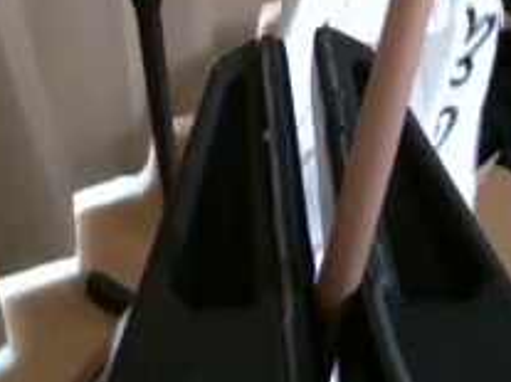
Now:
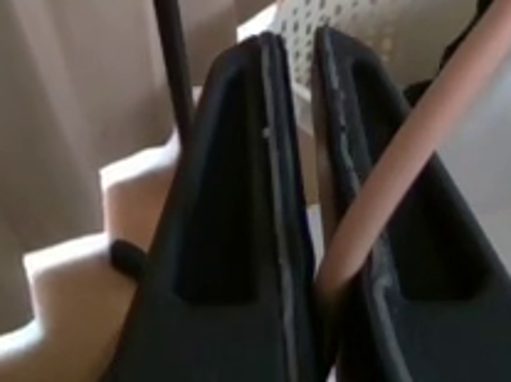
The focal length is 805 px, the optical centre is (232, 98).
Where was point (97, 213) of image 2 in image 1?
[69, 237]
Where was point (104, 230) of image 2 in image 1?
[76, 255]
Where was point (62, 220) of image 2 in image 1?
[34, 244]
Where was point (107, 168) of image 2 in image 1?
[80, 193]
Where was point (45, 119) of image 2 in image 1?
[26, 148]
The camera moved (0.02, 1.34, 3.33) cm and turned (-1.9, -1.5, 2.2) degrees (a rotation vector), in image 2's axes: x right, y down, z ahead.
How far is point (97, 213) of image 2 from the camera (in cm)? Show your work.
Match in image 1: (69, 237)
Lens distortion: small
Without the rotation = (69, 237) rotated by (1.9, 1.5, -2.2) degrees = (96, 215)
Disparity in y = 215 - 213 = 2 px, too small to triangulate
Estimated depth ≈ 126.8 cm
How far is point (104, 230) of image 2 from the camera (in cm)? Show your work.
Match in image 1: (76, 255)
Lens distortion: small
Without the rotation = (76, 255) rotated by (1.9, 1.5, -2.2) degrees = (104, 232)
Disparity in y = 232 - 230 = 2 px, too small to triangulate
Estimated depth ≈ 130.9 cm
